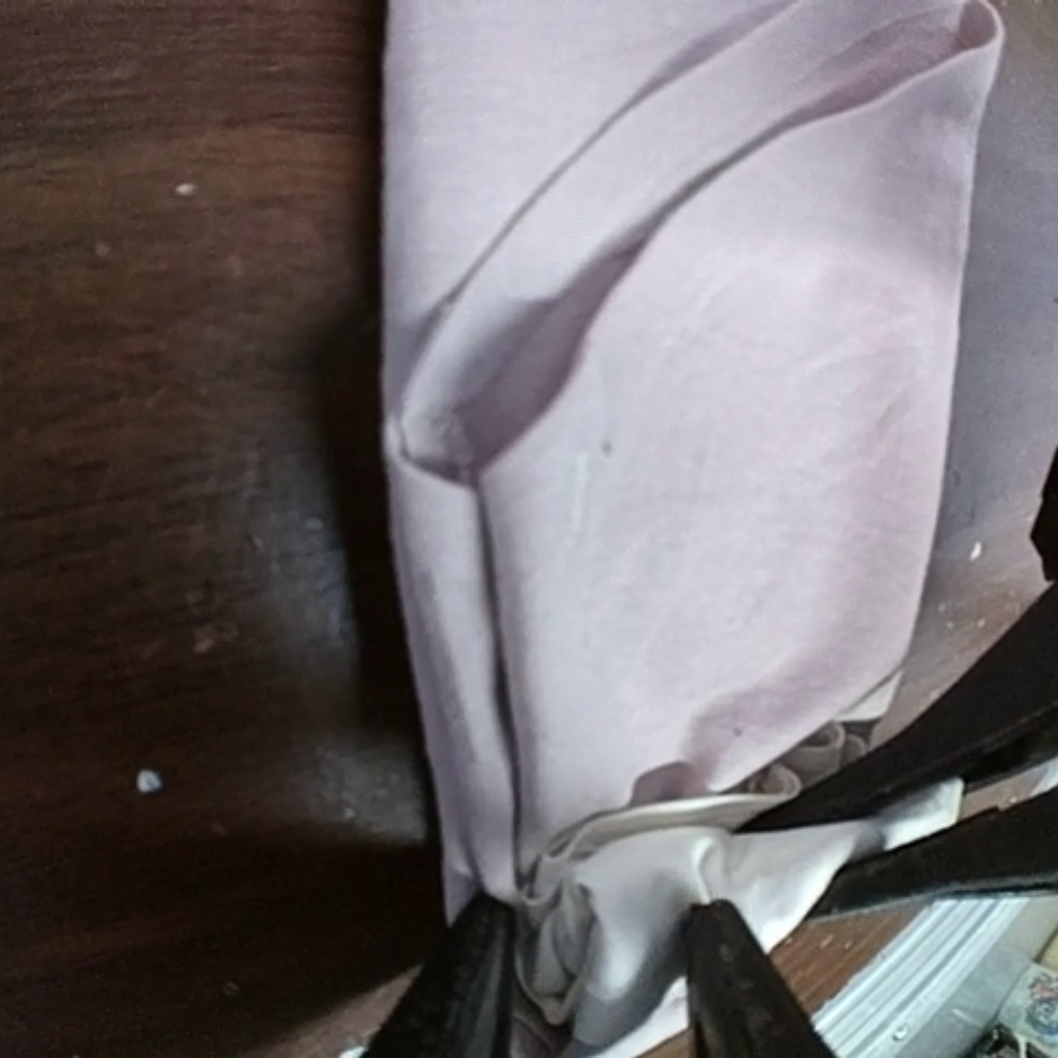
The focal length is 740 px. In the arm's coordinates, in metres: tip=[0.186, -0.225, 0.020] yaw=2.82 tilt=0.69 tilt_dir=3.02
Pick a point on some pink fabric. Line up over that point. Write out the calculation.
Pink fabric: pixel (677, 219)
Spot straight below the gripper: (605, 929)
Gap right in the image ≈ 0.015 m
Gap up in the image ≈ 0.090 m
Image right, in the arm's axes = (cos(yaw), sin(yaw)) = (cos(2.82), sin(2.82)) = (-0.949, 0.316)
Image up, in the arm's axes = (-sin(yaw), cos(yaw)) = (-0.316, -0.949)
Move = gap right × image right + gap up × image up = 0.015 × (-0.949, 0.316) + 0.090 × (-0.316, -0.949) = (-0.043, -0.081) m
Target = tip + move = (0.186, -0.225) + (-0.043, -0.081) = (0.143, -0.306) m
Length of the move = √((-0.043)² + (-0.081)²) = 0.092 m
Already lined up (within 0.02 m)? 0.092 ≥ 0.02, so no
